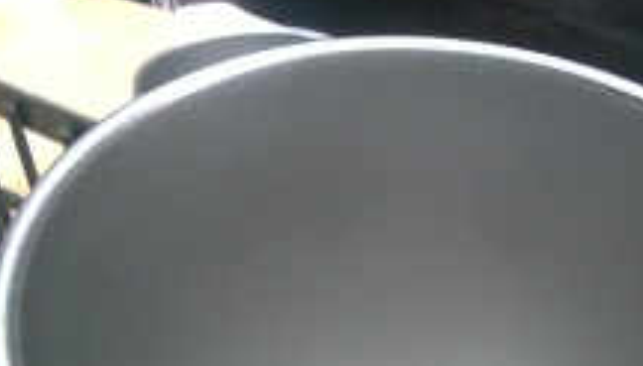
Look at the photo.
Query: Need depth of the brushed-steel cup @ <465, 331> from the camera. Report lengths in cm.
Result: The depth is 10.1 centimeters.
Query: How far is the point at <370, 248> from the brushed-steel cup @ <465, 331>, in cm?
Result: That's roughly 2.1 centimeters.
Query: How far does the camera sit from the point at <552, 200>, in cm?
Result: That's 9.1 centimeters.
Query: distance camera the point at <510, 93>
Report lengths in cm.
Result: Depth: 8.9 centimeters.
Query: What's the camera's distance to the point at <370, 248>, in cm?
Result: 9.9 centimeters from the camera.
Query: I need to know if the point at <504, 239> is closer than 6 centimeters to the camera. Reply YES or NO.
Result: NO.
